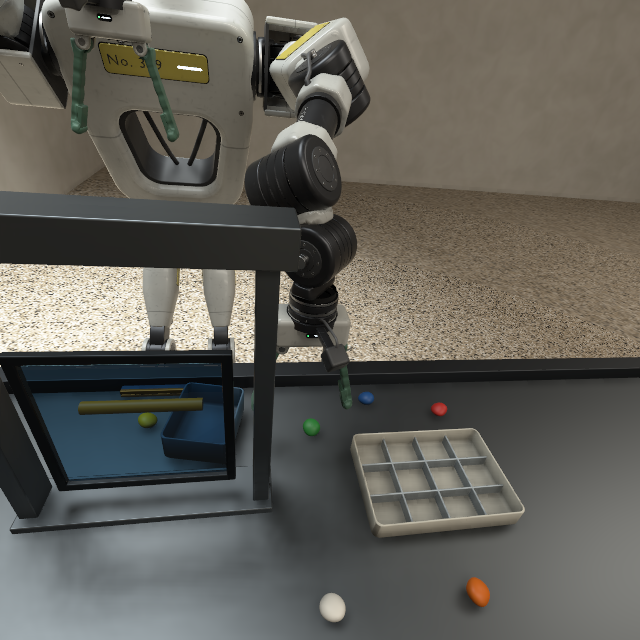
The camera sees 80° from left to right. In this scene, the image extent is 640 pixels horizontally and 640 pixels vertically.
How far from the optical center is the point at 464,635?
0.430 meters

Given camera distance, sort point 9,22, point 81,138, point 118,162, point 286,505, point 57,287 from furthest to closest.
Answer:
1. point 81,138
2. point 57,287
3. point 118,162
4. point 9,22
5. point 286,505

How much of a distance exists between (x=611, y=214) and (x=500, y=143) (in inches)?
77.74

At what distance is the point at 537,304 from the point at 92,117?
3.071 metres

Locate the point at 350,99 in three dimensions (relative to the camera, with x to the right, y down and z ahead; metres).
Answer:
(0.045, -0.323, 0.557)

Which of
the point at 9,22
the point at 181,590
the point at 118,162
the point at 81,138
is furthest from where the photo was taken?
the point at 81,138

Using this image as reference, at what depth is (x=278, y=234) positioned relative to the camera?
31.1 centimetres

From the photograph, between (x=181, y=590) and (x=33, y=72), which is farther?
(x=33, y=72)

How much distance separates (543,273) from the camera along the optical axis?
3.506m

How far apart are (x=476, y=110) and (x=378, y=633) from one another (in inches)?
250.39

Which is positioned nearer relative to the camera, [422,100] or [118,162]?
[118,162]

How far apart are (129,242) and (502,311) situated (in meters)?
2.930

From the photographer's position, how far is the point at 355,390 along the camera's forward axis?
0.745 meters

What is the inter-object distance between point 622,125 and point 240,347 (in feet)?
23.021

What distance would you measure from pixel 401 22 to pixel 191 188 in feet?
16.666

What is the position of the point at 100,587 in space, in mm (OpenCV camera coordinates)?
(-249, 304, 432)

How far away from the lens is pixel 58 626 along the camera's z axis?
1.311ft

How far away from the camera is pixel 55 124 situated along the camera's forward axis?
3735 millimetres

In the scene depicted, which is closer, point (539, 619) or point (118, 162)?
point (539, 619)

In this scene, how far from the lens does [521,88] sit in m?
5.323

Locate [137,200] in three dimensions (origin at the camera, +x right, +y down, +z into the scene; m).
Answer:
(-0.157, -0.103, 0.327)

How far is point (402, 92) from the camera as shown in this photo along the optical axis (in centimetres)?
513.4

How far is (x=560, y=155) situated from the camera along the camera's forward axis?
5.945 m
